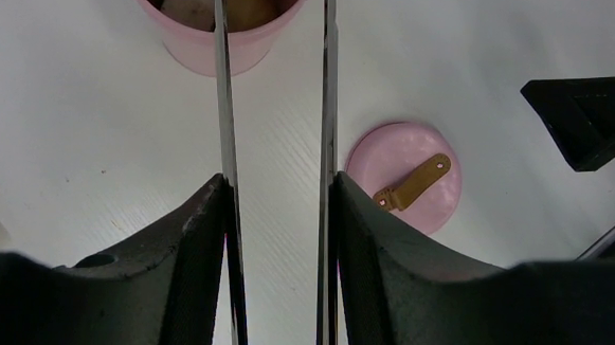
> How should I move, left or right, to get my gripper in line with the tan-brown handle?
right
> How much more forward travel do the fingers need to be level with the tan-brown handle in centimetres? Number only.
12.3
